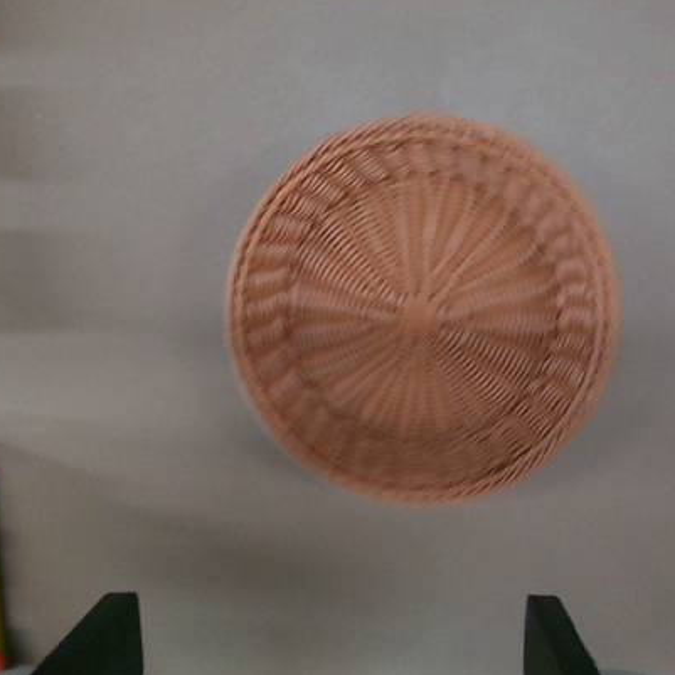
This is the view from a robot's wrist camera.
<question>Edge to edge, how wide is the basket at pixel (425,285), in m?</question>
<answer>0.289 m</answer>
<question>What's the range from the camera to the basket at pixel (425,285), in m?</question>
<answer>0.523 m</answer>
